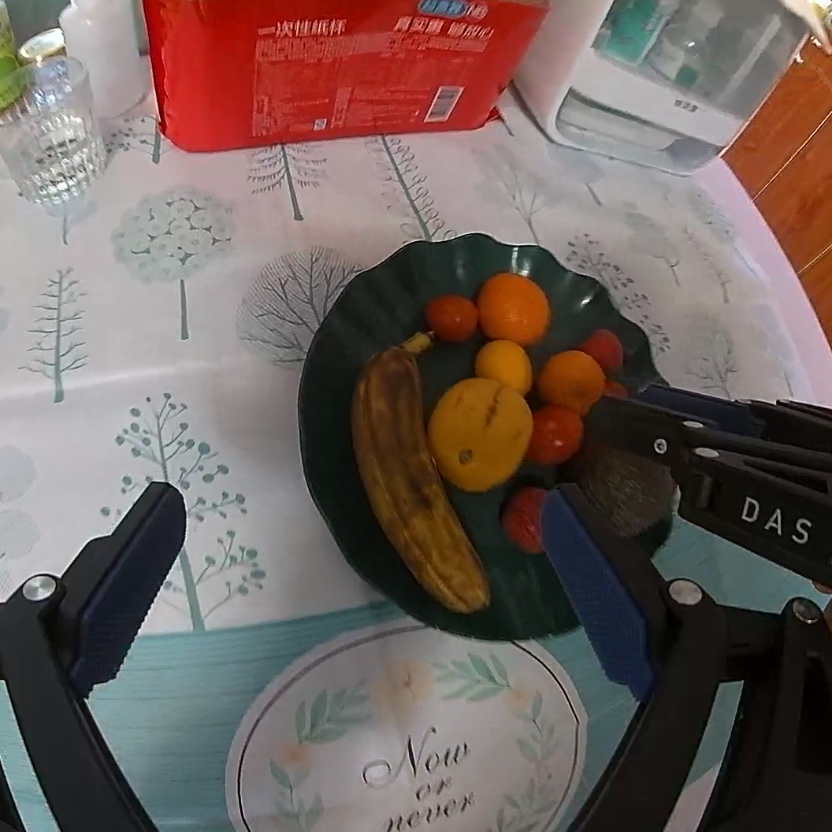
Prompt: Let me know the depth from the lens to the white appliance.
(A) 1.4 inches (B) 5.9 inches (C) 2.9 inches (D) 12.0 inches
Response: (D)

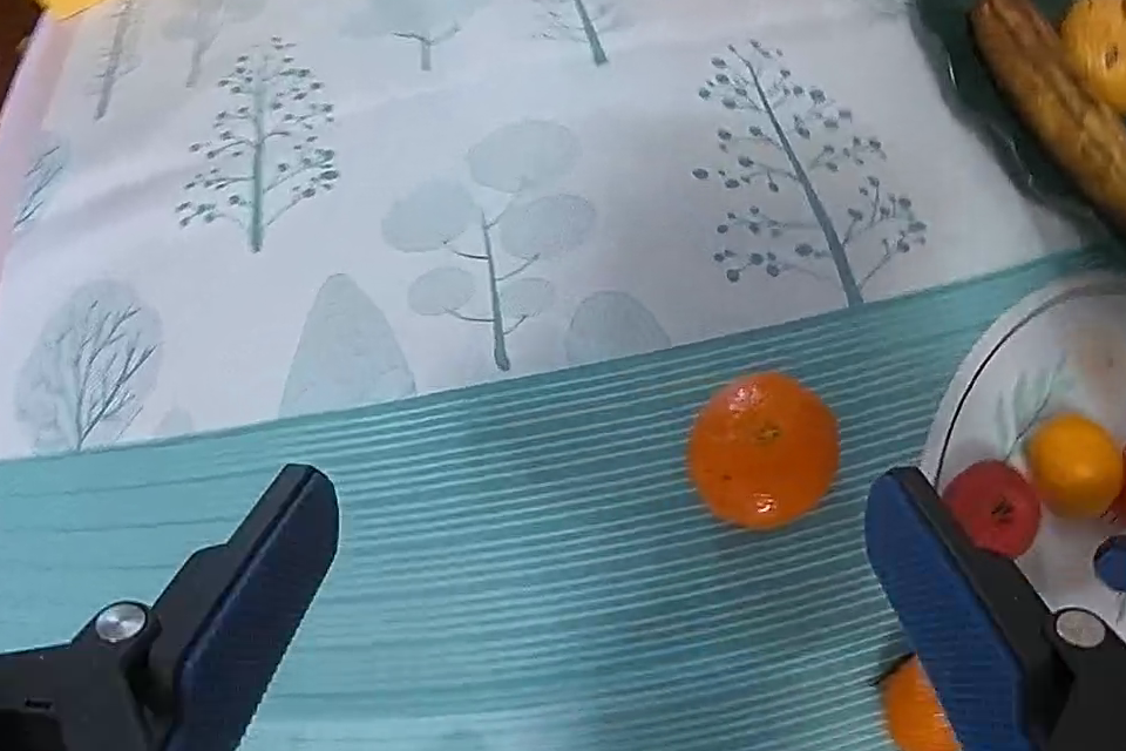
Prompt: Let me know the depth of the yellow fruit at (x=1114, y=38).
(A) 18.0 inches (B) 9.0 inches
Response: (B)

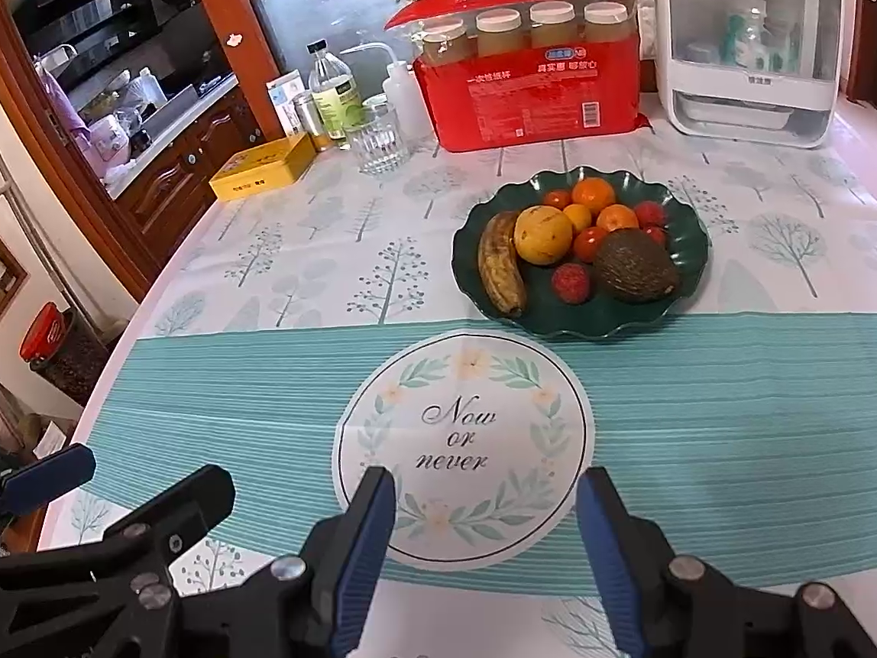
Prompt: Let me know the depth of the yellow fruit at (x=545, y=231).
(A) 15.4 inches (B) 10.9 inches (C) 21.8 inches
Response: (A)

